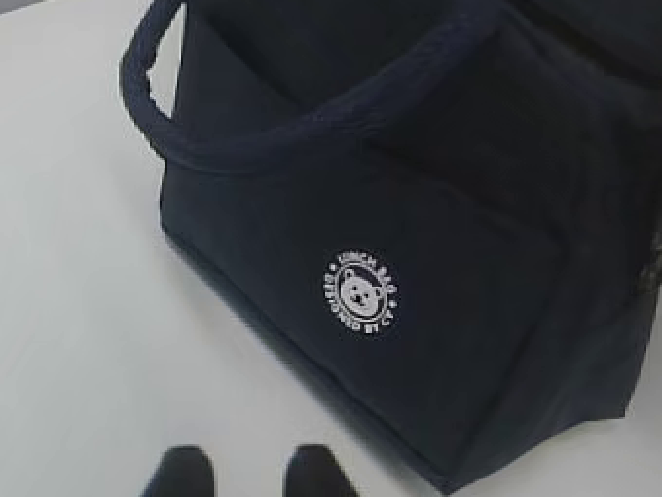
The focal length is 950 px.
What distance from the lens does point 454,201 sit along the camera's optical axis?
328mm

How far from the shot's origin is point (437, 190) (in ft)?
1.082

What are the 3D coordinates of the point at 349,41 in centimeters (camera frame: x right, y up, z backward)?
(0.6, 6.7, -31.6)

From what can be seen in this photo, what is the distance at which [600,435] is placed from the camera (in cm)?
45.6

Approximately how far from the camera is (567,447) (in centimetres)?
45.0

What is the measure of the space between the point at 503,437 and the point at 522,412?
0.018 meters

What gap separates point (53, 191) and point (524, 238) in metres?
0.291

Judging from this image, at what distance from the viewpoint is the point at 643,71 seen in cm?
30.1

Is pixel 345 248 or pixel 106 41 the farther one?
pixel 106 41

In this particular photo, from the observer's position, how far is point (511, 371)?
13.95 inches

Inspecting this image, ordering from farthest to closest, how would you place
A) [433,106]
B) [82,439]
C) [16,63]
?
1. [16,63]
2. [82,439]
3. [433,106]

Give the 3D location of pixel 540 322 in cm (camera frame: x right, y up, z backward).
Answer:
(7.0, -2.5, -33.5)

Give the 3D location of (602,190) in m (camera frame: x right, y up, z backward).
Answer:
(0.080, 0.017, -0.297)

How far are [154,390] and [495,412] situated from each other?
0.162 metres

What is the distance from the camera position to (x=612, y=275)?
1.028ft

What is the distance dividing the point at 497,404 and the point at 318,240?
0.091 metres

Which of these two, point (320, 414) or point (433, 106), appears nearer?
point (433, 106)

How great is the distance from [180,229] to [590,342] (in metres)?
0.209

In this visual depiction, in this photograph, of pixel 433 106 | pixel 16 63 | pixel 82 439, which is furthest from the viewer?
pixel 16 63

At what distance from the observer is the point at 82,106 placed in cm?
55.8

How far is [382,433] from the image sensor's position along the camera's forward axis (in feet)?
1.387

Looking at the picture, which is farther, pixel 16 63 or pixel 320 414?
pixel 16 63
